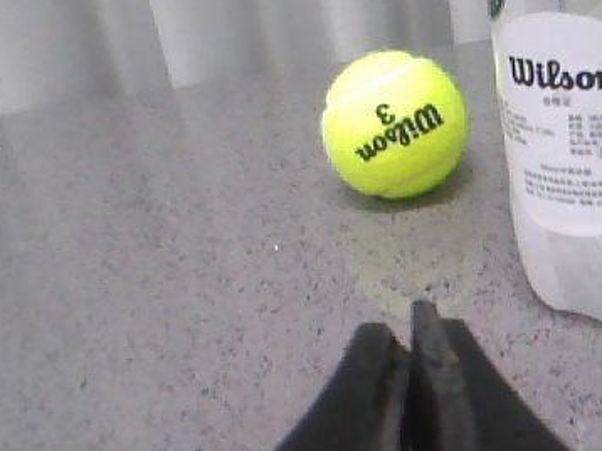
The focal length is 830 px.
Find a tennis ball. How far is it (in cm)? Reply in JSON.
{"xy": [396, 116], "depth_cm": 35.6}
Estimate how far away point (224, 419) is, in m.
0.259
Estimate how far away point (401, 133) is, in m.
0.357
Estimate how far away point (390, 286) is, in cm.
31.8
